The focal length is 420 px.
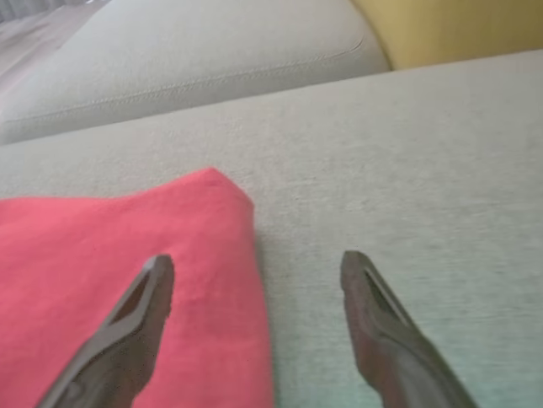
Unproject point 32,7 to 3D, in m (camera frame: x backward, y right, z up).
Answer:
(-3.425, -1.988, 1.636)

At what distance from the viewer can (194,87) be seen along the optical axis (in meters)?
0.53

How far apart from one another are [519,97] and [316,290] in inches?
7.88

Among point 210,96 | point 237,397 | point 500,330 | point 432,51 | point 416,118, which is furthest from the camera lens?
point 210,96

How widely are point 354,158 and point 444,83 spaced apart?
12.2cm

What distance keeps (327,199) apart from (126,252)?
0.10m

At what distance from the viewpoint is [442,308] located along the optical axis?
153 mm

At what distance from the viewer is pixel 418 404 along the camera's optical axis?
2.64 inches

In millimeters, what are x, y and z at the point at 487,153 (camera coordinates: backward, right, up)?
(-224, 113, 26)

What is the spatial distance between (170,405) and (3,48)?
10.534ft

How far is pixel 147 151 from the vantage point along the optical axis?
29.6 cm

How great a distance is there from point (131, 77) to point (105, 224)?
448 millimetres

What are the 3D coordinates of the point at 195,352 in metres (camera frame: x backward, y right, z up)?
(-0.124, -0.023, -0.046)

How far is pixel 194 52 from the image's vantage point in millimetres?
553

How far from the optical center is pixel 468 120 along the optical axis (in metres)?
0.26

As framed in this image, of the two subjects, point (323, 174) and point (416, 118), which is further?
point (416, 118)

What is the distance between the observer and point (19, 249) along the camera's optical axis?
15.5 cm

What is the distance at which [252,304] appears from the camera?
140 millimetres

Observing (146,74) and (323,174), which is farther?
(146,74)

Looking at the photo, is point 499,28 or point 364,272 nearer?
point 364,272

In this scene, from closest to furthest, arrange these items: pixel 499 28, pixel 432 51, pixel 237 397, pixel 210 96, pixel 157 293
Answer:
1. pixel 157 293
2. pixel 237 397
3. pixel 499 28
4. pixel 432 51
5. pixel 210 96

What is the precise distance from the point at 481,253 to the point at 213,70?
1.429 ft

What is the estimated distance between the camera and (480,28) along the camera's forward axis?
1.456 feet
